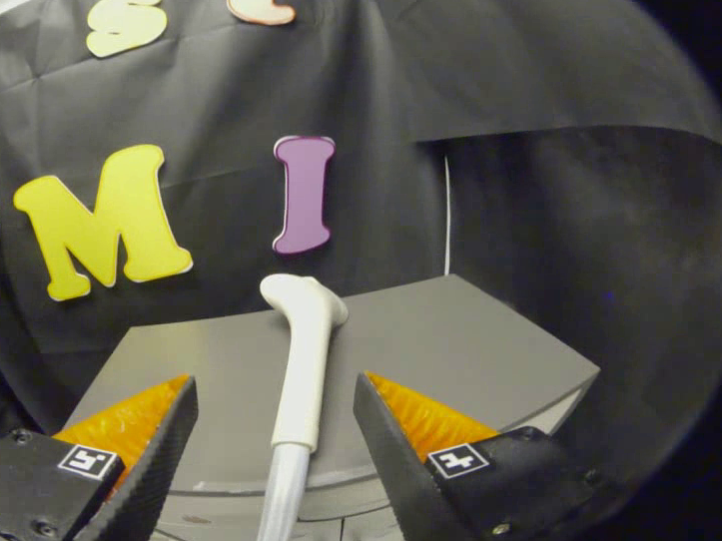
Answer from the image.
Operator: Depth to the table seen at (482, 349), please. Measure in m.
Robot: 0.339 meters
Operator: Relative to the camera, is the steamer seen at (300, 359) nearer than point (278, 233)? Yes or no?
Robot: yes
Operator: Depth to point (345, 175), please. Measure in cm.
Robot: 71.9 centimeters
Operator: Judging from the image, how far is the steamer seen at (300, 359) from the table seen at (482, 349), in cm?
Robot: 20.5 centimeters
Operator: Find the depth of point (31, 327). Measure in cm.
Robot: 44.7 centimeters
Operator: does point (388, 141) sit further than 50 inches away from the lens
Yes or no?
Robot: no
